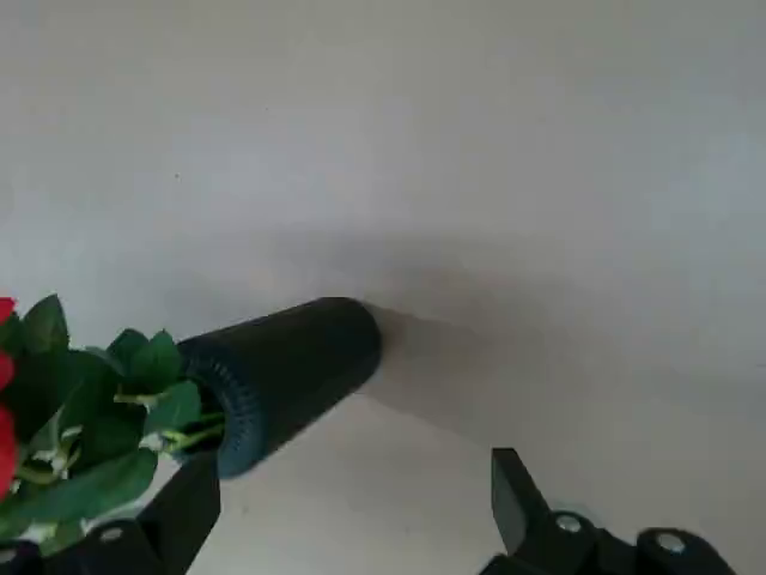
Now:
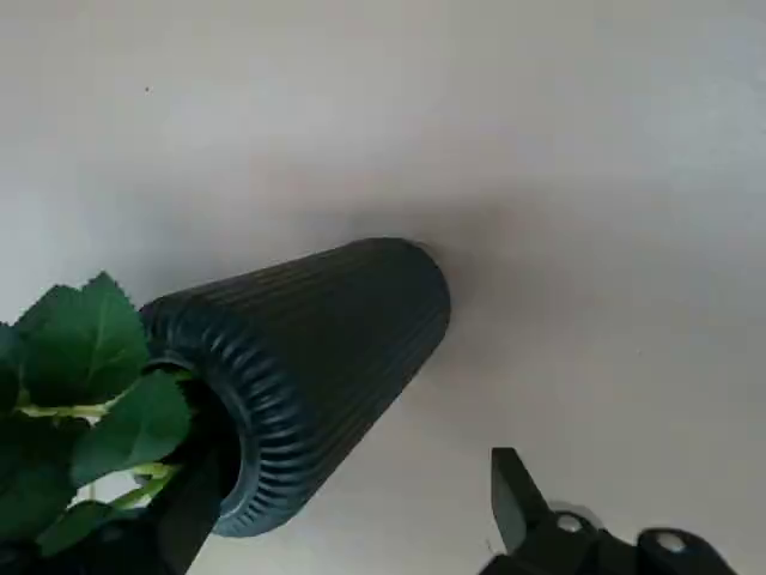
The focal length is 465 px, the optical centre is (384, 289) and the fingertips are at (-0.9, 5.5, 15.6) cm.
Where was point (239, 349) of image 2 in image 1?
[229, 369]
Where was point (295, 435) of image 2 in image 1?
[257, 421]
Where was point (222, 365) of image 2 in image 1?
[219, 379]
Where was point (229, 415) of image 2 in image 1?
[221, 406]
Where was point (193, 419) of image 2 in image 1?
[202, 408]
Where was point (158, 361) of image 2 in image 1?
[185, 374]
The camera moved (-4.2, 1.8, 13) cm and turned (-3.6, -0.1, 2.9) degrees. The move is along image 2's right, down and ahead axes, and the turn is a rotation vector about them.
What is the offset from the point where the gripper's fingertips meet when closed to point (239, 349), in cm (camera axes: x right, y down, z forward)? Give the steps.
Match in image 1: (229, 369)
Lens distortion: small
With the camera's turn undone = (229, 369) rotated by (3.6, 0.1, -2.9) degrees = (235, 347)
Disparity in x = 235 - 239 = -4 px, too small to triangulate
Depth ≈ 14.5 cm
Right of the camera = (x - centre x) · depth / focal length = (239 - 384) · 14.5 / 465 = -4.5 cm
Down from the camera = (y - centre y) · depth / focal length = (349 - 289) · 14.5 / 465 = 1.9 cm
From the fingertips = (right, down, depth) - fingertips = (-4.5, 1.9, 14.5) - (-0.9, 5.5, 15.6) = (-3.6, -3.6, -1.1) cm
Between the fingers? no
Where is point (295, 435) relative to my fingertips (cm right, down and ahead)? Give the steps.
Match in image 1: (257, 421)
Lens distortion: small
With the camera's turn undone = (257, 421) rotated by (3.6, 0.1, -2.9) degrees = (266, 396)
Disparity in y = 396 - 435 = -39 px
Pixels from centre = 396 - 289 = 107 px
Depth = (focal length · move down - pixels from centre · move ahead) / disparity = (465 · 1.8 - 107 · 13) / (-39) = (837 - 1391) / (-39) = -554 / (-39) = 14.2 cm
Right of the camera = (x - centre x) · depth / focal length = (295 - 384) · 14.2 / 465 = -2.7 cm
Down from the camera = (y - centre y) · depth / focal length = (435 - 289) · 14.2 / 465 = 4.5 cm
From the fingertips = (right, down, depth) - fingertips = (-2.7, 4.5, 14.2) - (-0.9, 5.5, 15.6) = (-1.8, -1.0, -1.4) cm
Between the fingers? maybe
